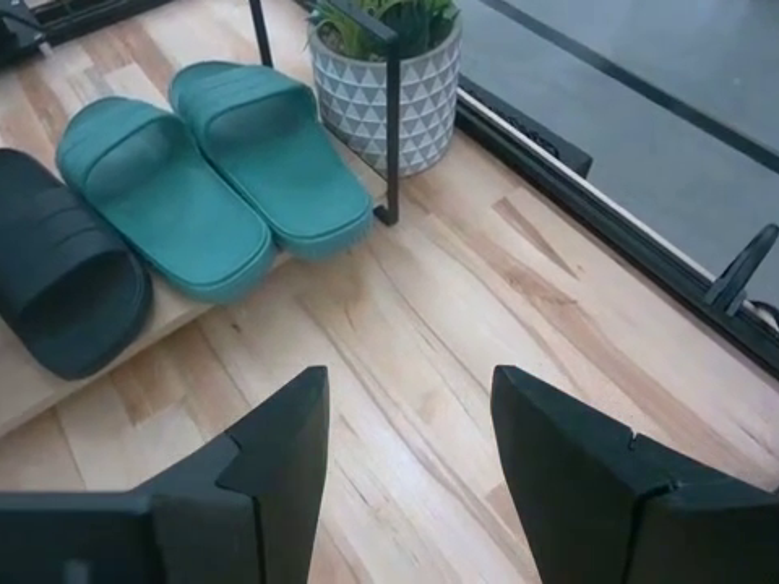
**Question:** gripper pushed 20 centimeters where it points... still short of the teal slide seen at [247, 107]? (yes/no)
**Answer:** Yes

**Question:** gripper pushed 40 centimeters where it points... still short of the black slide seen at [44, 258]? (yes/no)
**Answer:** No

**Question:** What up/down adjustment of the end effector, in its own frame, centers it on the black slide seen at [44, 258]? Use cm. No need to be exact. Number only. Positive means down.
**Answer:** 5

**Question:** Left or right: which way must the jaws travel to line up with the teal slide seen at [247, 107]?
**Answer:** left

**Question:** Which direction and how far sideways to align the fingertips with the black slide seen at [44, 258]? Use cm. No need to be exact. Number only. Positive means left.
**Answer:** 22

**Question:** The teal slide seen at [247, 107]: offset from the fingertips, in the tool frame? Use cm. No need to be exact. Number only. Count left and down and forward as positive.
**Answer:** 10, -5, 36

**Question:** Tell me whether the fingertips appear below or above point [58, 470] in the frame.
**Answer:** Above

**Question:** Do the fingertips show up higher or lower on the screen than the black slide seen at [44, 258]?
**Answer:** Lower

